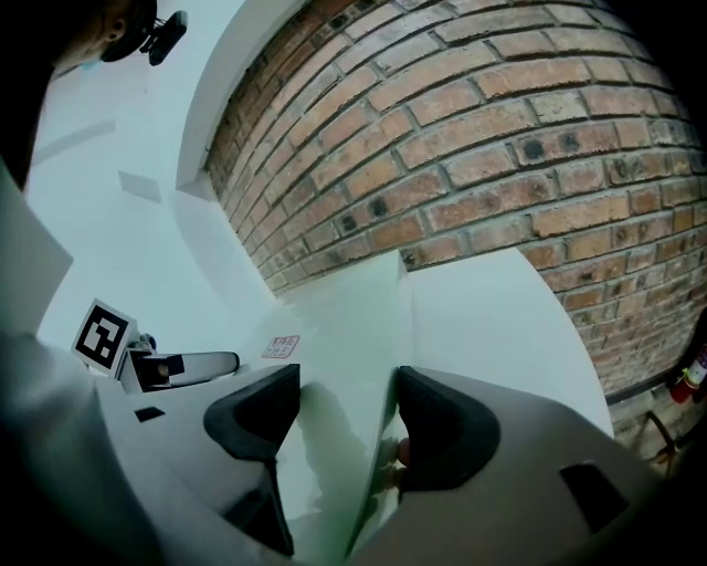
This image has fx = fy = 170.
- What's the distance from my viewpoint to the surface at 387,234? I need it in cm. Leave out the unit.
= 32.4
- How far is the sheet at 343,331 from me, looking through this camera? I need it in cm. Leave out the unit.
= 13.5
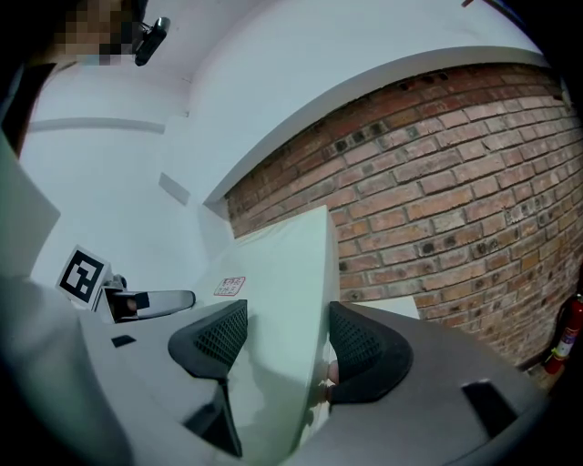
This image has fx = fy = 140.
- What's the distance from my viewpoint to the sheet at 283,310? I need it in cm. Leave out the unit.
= 9.4
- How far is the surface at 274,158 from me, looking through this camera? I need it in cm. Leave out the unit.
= 57.9
